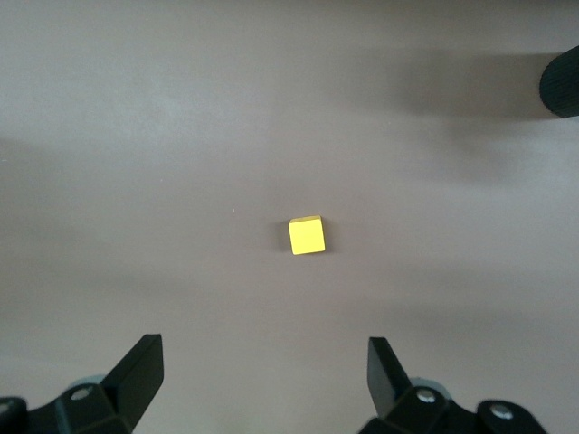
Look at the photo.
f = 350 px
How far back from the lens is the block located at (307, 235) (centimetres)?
About 53.2 cm
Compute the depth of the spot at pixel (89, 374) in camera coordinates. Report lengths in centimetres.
About 64.9 cm
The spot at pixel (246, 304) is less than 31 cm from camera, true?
No
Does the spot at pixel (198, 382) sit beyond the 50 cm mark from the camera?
Yes
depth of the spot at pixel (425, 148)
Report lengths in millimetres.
About 549 mm
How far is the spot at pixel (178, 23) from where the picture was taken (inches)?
About 21.6 in
